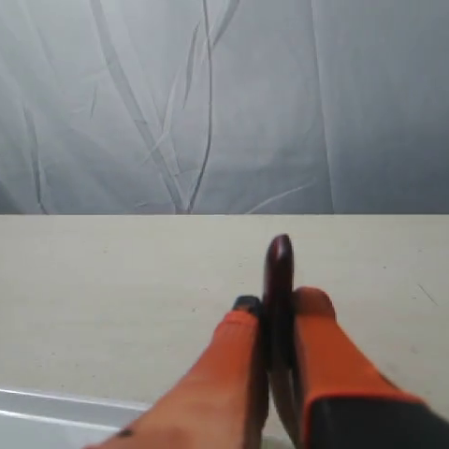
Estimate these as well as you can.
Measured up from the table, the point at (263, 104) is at 10.7cm.
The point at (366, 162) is 1.7cm above the table.
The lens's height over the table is 29.0cm.
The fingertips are 20.2cm off the table.
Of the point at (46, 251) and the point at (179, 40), the point at (179, 40) is higher.
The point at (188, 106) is 10.9cm above the table.
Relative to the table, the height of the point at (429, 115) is 8.0cm.
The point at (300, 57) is 16.4cm above the table.
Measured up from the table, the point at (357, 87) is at 12.1cm.
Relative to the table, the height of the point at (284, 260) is 22.7cm.
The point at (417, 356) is 0.0cm above the table.
